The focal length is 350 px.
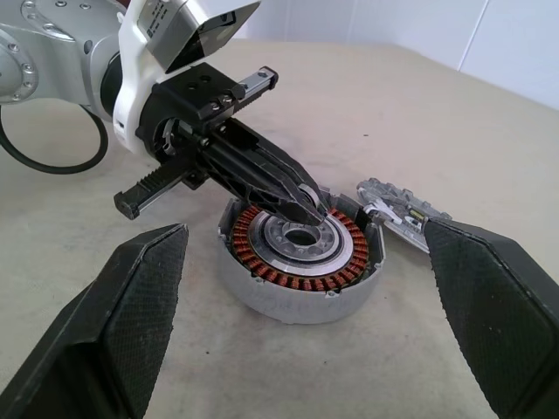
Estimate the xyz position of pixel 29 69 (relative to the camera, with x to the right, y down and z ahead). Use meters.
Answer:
(-0.125, -0.071, 0.175)

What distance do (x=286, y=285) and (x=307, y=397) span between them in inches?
1.87

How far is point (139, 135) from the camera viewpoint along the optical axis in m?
0.177

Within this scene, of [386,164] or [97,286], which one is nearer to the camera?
[97,286]

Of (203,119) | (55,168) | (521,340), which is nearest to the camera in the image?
(521,340)

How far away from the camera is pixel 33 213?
22.1 cm

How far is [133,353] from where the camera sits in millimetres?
66

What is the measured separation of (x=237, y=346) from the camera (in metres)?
0.161

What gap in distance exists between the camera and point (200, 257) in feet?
0.664

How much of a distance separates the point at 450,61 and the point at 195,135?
0.657m

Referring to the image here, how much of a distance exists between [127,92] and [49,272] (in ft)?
0.348

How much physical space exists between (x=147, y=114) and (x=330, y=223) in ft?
0.363

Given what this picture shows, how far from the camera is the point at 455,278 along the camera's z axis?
0.273ft

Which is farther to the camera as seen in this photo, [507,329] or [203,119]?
[203,119]

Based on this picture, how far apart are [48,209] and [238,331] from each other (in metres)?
0.153

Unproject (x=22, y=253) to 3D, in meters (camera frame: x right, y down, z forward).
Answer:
(-0.143, 0.025, 0.196)

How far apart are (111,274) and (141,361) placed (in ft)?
0.061

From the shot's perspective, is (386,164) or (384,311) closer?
(384,311)

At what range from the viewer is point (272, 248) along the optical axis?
0.174m

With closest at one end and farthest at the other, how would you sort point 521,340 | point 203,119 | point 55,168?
point 521,340 < point 203,119 < point 55,168

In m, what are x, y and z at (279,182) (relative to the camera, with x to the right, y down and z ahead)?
(0.003, -0.012, 0.164)

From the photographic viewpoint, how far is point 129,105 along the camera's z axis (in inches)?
6.57

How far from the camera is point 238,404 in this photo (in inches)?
5.52
